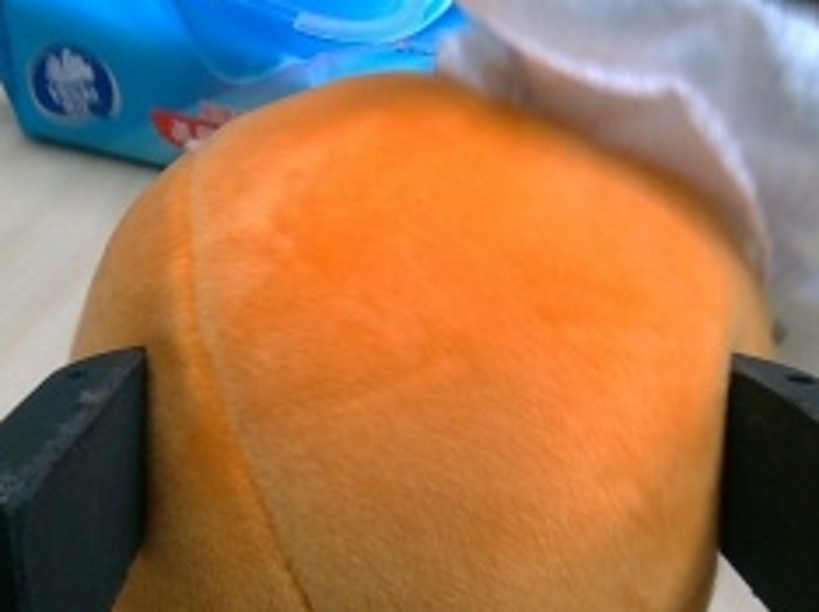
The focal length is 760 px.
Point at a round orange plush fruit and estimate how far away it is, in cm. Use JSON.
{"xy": [442, 306], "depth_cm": 8.3}
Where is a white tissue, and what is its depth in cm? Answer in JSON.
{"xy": [715, 78], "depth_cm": 9.9}
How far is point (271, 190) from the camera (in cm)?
9.0
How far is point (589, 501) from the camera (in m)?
0.077
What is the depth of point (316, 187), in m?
0.090
